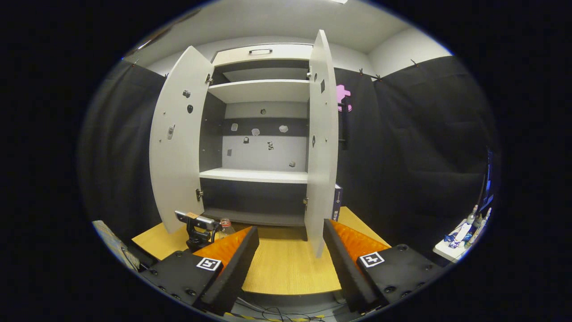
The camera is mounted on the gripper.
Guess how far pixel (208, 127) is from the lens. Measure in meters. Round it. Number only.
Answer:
0.60
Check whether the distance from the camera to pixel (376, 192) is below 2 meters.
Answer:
yes
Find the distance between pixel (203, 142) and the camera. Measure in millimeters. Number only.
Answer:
575
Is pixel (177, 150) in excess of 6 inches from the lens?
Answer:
yes
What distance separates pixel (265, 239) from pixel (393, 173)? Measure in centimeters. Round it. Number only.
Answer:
103
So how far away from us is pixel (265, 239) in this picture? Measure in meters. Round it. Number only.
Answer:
0.58
